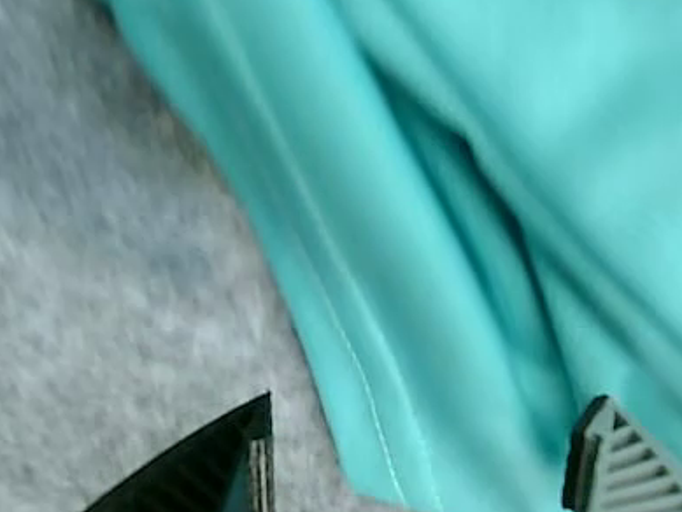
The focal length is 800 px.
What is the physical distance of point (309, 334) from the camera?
0.14 meters

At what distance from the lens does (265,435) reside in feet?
0.40

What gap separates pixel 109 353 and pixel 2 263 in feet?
0.07

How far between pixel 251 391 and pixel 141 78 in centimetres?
5.6

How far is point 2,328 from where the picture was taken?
0.429ft

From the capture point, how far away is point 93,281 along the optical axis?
129 millimetres

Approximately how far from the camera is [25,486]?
14.3 centimetres

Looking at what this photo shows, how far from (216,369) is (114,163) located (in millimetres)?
39

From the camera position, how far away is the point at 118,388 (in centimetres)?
13.7

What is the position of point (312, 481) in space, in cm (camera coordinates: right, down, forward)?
(-0.5, 4.1, 14.5)

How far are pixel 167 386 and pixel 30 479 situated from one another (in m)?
0.03

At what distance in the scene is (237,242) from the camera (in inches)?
5.12

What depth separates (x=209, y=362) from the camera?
13.6 centimetres

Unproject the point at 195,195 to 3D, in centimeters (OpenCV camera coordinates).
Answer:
(-2.3, -1.0, 12.7)

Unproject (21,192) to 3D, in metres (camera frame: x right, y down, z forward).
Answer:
(-0.050, -0.010, 0.122)

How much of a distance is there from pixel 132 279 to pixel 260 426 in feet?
0.11

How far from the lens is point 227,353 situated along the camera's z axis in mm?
136
